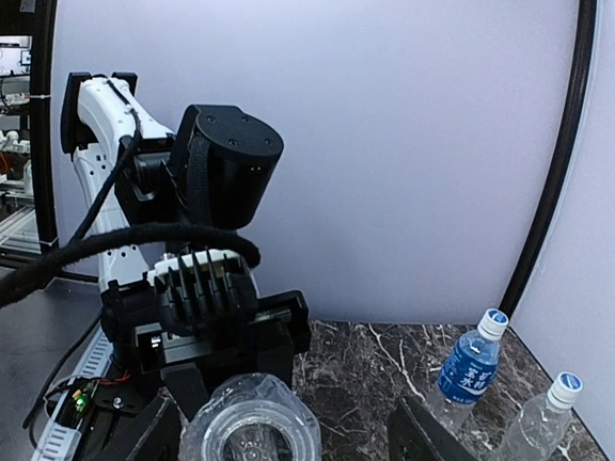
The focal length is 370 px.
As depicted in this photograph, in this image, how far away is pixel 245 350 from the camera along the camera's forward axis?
178 mm

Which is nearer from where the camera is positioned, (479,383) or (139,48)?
(479,383)

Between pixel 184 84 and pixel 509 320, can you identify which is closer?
pixel 184 84

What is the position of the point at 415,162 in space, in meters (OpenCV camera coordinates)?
(0.194, -0.120, 0.626)

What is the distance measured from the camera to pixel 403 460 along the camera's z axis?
83 millimetres

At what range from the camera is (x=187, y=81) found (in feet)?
1.728

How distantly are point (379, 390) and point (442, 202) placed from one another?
36.0 centimetres

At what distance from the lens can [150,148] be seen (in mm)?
280

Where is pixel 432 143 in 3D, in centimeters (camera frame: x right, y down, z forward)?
(22.5, -15.4, 61.6)

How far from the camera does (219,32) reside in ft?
1.648

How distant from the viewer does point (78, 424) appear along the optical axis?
1.157 ft

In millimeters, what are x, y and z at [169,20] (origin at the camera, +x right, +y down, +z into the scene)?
(-213, -332, 482)

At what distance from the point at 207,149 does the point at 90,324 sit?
0.501 meters

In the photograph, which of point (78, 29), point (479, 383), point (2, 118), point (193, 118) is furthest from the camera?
point (2, 118)

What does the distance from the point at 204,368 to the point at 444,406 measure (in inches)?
13.81

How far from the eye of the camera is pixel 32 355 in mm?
422

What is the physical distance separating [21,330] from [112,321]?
0.827ft

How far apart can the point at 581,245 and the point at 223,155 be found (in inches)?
28.17

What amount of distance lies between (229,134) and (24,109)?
658mm

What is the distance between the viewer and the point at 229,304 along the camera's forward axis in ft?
0.409

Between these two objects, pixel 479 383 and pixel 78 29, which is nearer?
pixel 479 383

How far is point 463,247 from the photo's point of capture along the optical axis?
2.331ft

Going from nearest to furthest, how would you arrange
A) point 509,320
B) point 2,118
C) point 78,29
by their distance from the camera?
point 78,29, point 2,118, point 509,320
